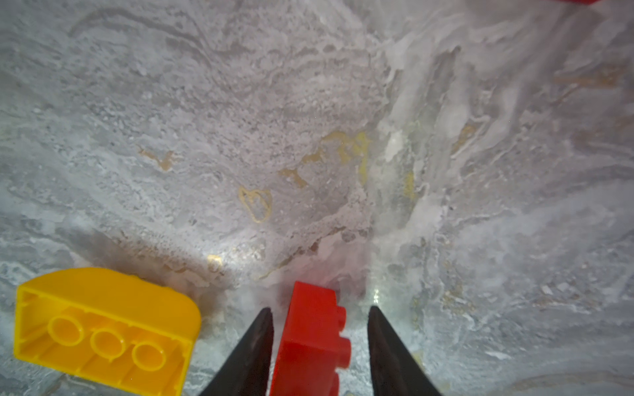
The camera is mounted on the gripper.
The surface at (214, 20) appears at a camera distance of 81 mm.
The surface at (439, 283) appears at a camera distance of 104 mm.
From the surface at (291, 109) to the surface at (439, 283) it is 99 mm.
The distance from the camera to the surface at (402, 123) is 89 mm.
The surface at (122, 183) sits 94 mm from the camera.
